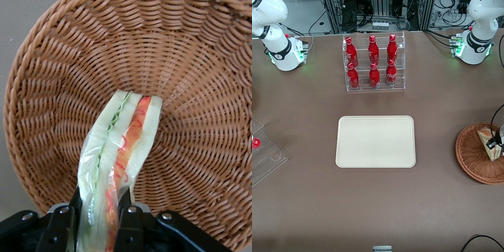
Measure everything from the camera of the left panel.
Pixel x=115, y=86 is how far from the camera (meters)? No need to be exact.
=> 0.23
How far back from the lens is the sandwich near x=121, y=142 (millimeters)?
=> 159
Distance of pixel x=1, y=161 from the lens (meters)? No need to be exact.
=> 0.29
